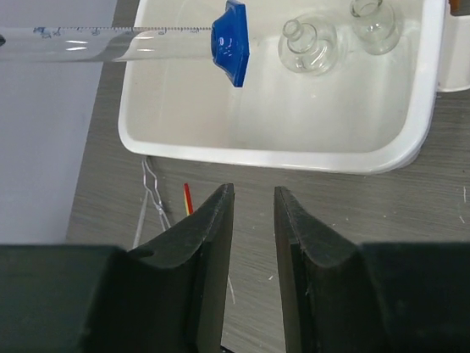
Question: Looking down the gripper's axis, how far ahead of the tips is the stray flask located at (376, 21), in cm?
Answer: 25.7

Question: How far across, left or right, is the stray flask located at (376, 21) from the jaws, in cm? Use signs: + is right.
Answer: 13.0

